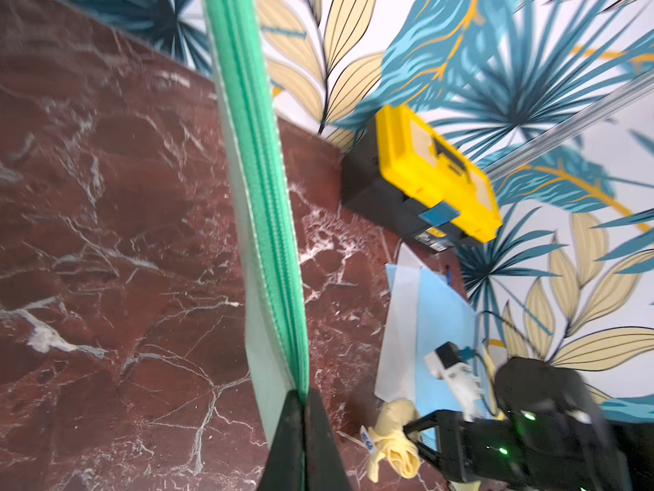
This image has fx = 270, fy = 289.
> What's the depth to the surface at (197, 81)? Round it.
about 19 in
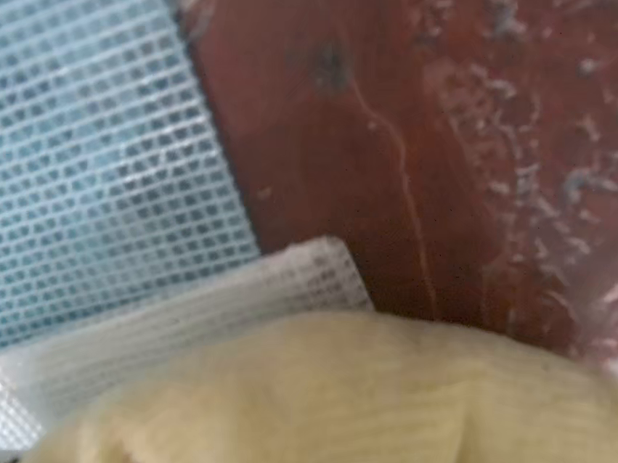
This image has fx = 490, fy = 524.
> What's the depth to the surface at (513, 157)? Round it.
about 3 in
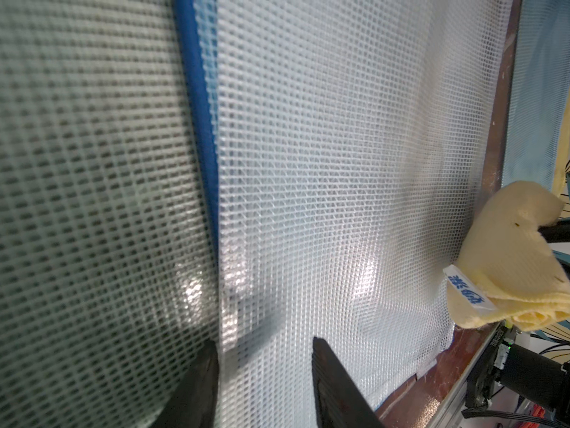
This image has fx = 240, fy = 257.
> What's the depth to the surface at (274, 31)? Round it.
about 3 in
